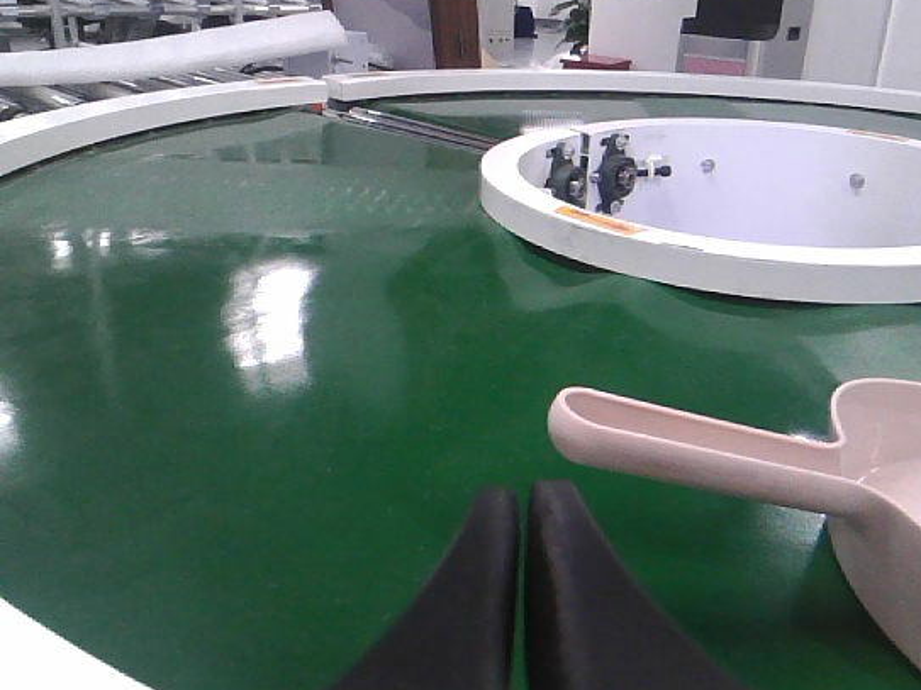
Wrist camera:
The handle seen at (604, 431): how long in metres? Just the number.

0.121

